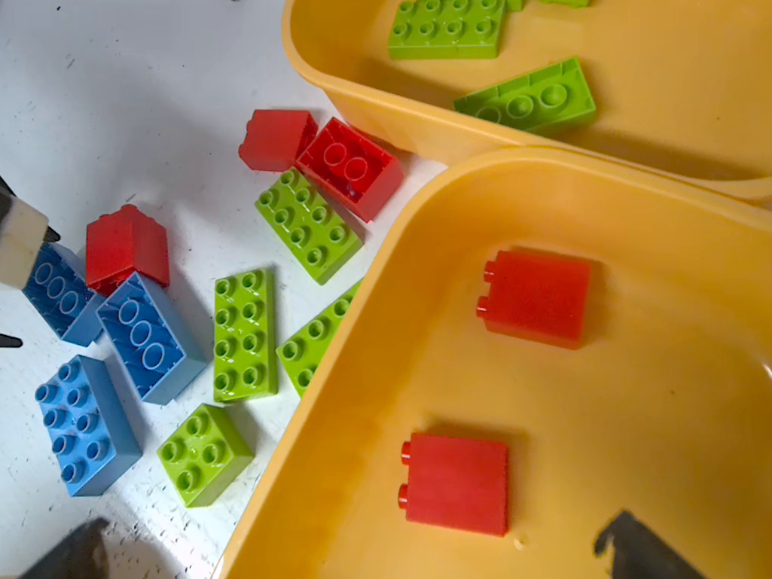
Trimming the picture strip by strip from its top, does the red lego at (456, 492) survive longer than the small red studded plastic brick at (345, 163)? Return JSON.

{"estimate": "yes"}

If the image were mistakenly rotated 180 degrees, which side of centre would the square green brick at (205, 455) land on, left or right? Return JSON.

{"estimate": "right"}

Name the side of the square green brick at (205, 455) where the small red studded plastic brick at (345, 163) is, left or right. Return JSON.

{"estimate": "right"}

